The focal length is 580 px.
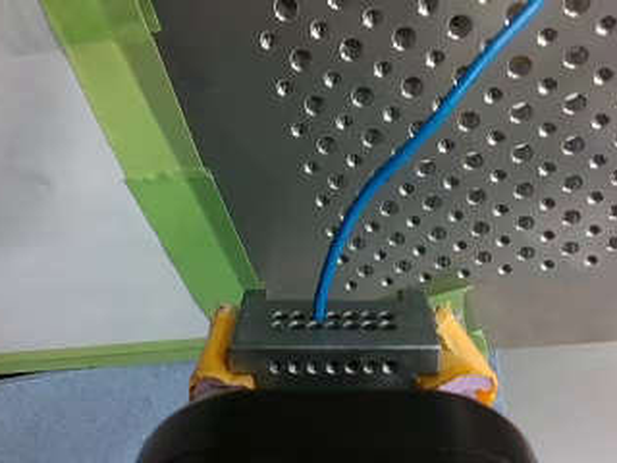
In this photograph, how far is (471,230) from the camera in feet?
0.92

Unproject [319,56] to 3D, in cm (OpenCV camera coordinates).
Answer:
(0.4, -6.8, 22.8)

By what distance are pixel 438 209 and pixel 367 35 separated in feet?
0.30

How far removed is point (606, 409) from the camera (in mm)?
425

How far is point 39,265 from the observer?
1.117ft

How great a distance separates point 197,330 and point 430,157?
19.5 cm

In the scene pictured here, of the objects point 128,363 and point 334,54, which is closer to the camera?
point 334,54

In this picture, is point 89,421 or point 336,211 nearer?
point 336,211

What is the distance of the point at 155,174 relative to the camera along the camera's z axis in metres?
0.28

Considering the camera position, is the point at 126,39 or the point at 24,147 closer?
the point at 126,39

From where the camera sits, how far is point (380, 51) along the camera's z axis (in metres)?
0.22

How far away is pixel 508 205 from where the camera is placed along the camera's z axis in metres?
0.27

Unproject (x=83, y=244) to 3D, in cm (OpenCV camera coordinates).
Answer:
(-12.3, 0.7, 32.3)

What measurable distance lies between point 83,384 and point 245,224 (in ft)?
0.72

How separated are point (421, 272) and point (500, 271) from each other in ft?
0.13

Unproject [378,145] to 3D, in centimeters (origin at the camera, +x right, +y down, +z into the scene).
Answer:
(3.1, -3.7, 25.3)

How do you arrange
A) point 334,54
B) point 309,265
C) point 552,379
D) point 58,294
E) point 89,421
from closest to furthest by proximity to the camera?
1. point 334,54
2. point 309,265
3. point 58,294
4. point 552,379
5. point 89,421

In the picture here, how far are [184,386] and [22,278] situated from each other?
137 millimetres

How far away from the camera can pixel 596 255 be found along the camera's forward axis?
0.28 m

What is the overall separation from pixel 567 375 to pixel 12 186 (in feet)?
1.20

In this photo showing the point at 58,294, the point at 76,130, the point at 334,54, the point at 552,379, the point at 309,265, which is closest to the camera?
the point at 334,54

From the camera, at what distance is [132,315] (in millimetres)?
366

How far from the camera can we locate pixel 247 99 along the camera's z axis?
0.804 feet
